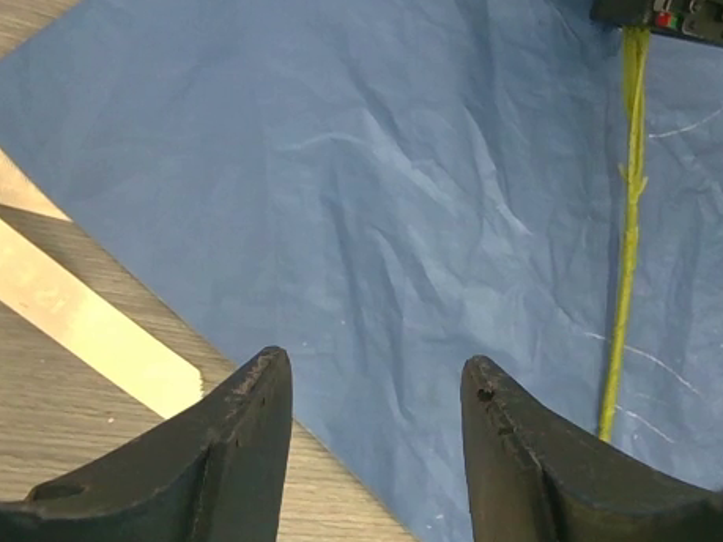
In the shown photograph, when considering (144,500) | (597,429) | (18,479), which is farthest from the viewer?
(597,429)

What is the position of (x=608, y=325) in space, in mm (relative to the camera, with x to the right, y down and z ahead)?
(138, 30, 372)

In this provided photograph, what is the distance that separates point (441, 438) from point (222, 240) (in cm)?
14.2

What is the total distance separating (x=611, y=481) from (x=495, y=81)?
12.55 inches

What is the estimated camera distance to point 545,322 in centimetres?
36.0

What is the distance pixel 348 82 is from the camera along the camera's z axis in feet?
1.099

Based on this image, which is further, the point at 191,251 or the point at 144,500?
the point at 191,251

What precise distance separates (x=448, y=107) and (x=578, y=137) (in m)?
0.082

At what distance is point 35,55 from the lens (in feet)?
0.948

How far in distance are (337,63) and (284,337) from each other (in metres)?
0.136

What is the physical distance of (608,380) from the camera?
368 millimetres

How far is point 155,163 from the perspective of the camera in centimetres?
30.2

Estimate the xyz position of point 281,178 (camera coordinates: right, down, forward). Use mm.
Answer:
(-37, -42, 318)

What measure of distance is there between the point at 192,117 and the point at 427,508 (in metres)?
0.213

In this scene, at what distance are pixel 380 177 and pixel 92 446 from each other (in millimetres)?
177

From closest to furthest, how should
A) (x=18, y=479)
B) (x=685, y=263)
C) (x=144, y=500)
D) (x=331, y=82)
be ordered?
(x=144, y=500) → (x=18, y=479) → (x=331, y=82) → (x=685, y=263)

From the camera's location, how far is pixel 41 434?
278 millimetres

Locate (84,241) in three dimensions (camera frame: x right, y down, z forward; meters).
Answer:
(-0.117, -0.012, 0.291)

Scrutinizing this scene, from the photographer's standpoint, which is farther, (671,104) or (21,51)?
(671,104)

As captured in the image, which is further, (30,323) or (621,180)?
(621,180)

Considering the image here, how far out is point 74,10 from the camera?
0.977 ft

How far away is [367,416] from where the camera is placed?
1.047ft

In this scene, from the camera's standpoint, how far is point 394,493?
1.052 feet
